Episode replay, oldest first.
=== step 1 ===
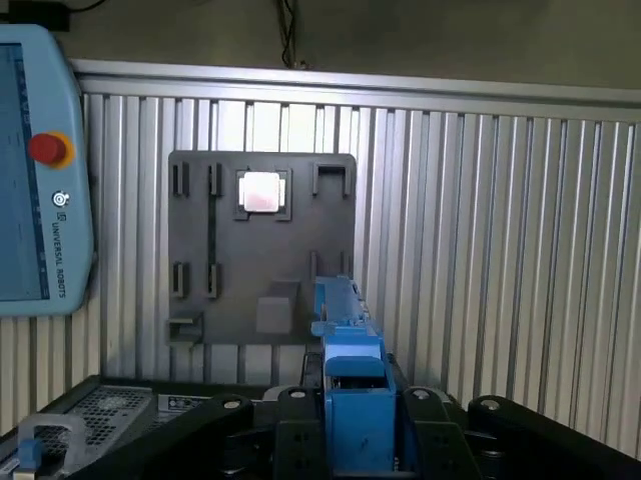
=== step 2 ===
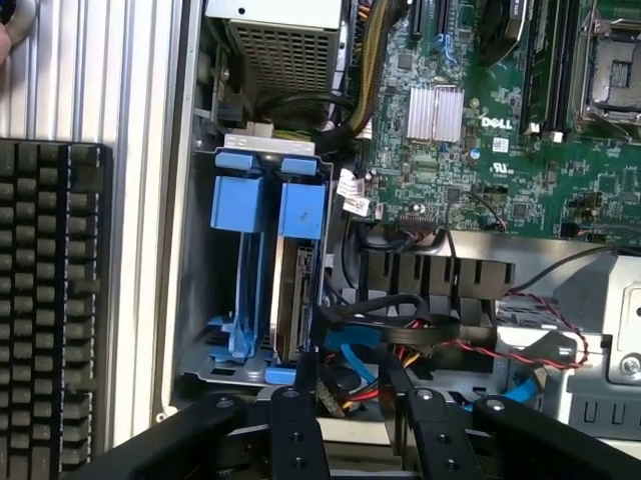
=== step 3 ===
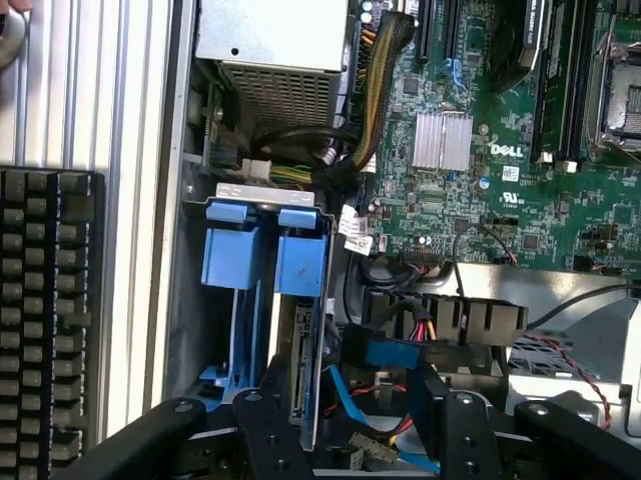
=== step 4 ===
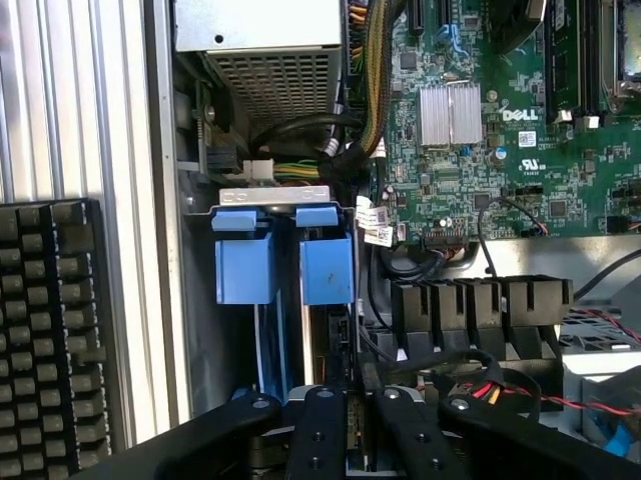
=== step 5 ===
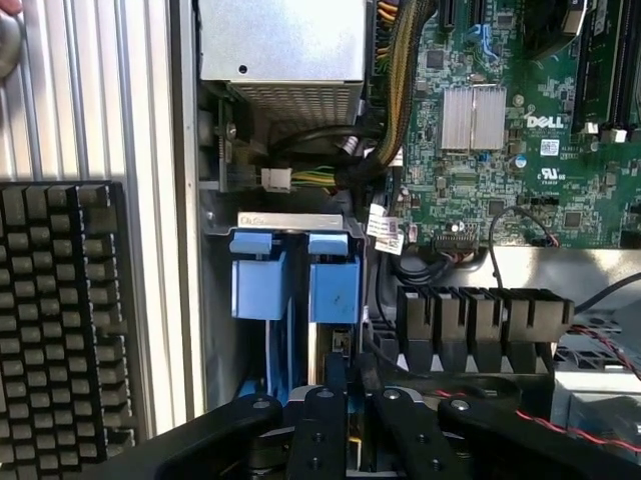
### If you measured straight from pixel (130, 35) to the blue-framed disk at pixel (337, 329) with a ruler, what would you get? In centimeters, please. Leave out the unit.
29.3

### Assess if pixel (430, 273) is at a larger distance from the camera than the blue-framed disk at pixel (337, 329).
Yes

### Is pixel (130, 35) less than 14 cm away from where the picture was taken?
No

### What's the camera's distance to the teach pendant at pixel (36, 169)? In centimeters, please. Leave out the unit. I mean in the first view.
39.7

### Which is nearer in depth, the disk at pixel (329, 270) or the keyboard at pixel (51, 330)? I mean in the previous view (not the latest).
disk

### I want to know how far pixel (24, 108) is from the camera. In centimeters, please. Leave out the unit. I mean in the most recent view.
32.3

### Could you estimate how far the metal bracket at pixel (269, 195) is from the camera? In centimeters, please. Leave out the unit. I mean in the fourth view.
15.9

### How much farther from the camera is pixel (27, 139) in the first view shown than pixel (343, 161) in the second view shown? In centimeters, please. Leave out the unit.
11.0

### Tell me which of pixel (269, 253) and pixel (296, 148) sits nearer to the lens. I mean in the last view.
pixel (269, 253)

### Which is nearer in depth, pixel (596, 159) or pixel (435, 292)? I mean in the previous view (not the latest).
pixel (435, 292)

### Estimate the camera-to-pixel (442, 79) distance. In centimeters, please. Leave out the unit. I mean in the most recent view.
28.6

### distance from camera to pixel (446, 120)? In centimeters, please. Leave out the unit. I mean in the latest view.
28.2

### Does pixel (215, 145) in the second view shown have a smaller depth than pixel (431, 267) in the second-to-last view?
Yes

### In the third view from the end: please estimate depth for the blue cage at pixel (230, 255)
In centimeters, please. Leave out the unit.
18.0

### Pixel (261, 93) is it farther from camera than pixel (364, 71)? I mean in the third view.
No

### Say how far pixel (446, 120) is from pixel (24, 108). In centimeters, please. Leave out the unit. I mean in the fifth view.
33.9

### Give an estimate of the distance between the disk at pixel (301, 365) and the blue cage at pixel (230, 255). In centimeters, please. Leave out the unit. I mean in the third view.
6.2

